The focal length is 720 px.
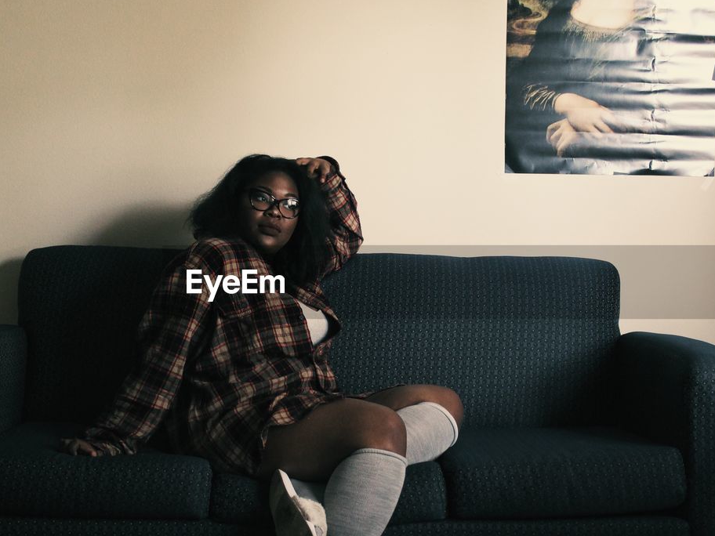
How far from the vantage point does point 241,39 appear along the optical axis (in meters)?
2.17

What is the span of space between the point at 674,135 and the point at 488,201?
2.03 ft

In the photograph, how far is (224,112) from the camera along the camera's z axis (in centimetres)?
217

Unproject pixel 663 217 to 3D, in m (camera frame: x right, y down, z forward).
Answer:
(0.96, -0.16, 2.32)

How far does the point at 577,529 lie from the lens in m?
1.52

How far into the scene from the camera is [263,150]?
2.18m

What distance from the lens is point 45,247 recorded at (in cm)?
207

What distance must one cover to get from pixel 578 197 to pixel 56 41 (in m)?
1.66

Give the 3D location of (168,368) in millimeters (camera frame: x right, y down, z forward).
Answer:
(-417, 222, 1552)

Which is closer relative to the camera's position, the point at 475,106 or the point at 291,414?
the point at 291,414

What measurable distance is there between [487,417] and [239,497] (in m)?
0.79

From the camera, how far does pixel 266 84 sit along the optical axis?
85.9 inches

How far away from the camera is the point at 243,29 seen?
85.4 inches

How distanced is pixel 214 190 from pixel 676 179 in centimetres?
145

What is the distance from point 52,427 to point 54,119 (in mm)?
944

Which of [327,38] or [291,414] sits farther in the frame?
[327,38]

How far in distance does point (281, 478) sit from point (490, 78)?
1.44 meters

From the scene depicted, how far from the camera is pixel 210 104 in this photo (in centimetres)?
216

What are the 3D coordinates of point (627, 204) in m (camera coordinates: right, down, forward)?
(0.84, -0.20, 2.30)

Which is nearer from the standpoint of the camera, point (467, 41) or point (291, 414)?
point (291, 414)

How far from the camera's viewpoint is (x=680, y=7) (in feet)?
7.56
